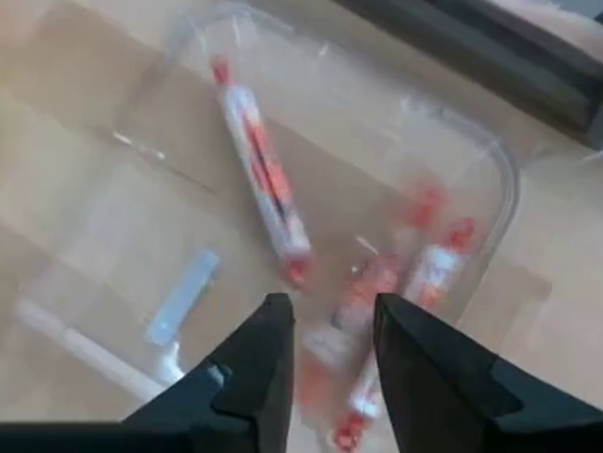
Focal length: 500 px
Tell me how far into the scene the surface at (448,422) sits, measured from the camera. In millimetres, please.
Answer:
69
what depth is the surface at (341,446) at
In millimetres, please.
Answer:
181
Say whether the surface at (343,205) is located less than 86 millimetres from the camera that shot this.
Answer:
no
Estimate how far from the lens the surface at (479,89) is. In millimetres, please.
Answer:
191
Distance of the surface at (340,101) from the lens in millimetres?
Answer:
192
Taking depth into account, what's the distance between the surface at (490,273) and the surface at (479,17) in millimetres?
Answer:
91
